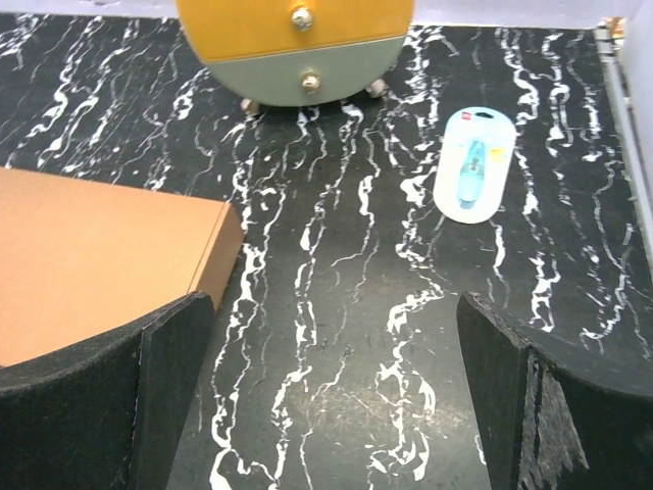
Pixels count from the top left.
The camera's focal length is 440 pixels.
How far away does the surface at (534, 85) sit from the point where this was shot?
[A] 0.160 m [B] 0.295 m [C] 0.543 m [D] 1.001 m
[C] 0.543 m
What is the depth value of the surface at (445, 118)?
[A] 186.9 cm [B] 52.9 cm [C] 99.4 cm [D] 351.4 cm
[B] 52.9 cm
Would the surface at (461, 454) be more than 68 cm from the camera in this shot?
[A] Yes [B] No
[B] No
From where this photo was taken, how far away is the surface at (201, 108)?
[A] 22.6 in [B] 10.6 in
[A] 22.6 in
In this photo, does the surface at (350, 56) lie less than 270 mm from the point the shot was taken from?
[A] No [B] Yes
[A] No
